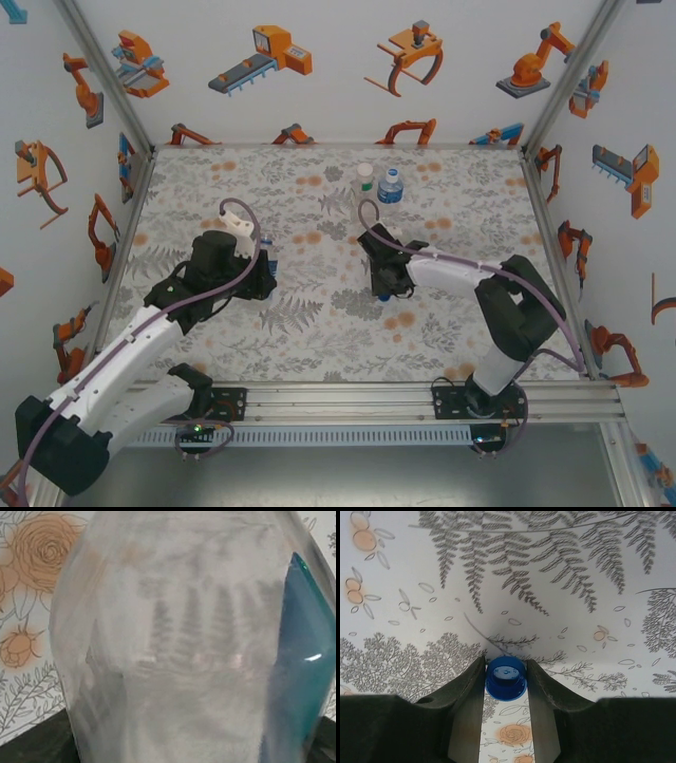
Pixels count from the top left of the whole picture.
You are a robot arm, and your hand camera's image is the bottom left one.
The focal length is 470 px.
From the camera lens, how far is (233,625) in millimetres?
77

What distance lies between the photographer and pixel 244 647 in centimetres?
7.8

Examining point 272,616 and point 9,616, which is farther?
point 9,616

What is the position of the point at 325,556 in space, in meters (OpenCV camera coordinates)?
(0.102, -0.052, 0.298)

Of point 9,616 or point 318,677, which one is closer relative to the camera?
point 318,677

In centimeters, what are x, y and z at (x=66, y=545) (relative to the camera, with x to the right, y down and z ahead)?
(-5.7, -5.2, 26.8)

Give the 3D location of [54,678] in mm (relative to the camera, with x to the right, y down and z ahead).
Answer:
(-64, 23, 272)

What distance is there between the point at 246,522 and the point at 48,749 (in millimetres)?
55

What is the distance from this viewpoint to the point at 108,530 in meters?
0.080

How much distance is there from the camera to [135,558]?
0.254 ft

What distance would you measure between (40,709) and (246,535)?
0.221m

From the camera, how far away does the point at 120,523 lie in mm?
78

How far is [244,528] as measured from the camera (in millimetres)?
75

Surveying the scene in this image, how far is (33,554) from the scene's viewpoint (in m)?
0.266

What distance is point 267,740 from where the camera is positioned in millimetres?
85

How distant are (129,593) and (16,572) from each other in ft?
0.670

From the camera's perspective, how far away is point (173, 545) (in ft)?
0.247

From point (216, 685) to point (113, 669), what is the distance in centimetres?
1.8

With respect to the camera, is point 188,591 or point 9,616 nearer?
point 188,591

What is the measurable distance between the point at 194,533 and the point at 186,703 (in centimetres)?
2.9

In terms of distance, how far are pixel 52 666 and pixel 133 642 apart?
7.96 inches
